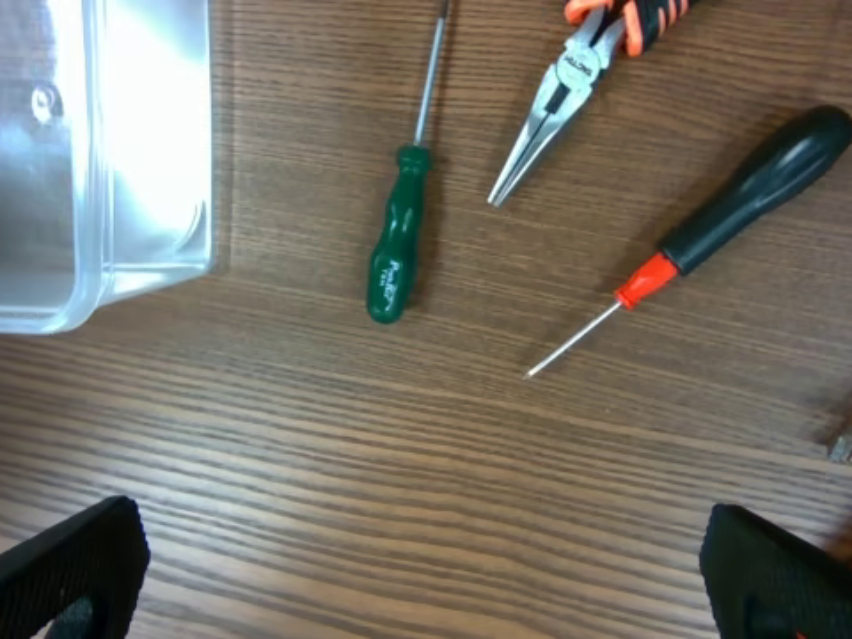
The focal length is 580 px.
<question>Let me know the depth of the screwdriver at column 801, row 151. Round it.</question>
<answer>8 inches</answer>
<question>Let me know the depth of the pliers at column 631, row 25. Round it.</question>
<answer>8 inches</answer>
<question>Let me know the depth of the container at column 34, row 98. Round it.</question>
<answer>11 inches</answer>
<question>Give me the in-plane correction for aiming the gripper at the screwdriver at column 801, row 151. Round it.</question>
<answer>5 inches right and 2 inches up</answer>
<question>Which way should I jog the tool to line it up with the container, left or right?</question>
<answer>left</answer>
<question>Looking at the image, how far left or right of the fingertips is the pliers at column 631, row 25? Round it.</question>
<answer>3 inches right</answer>
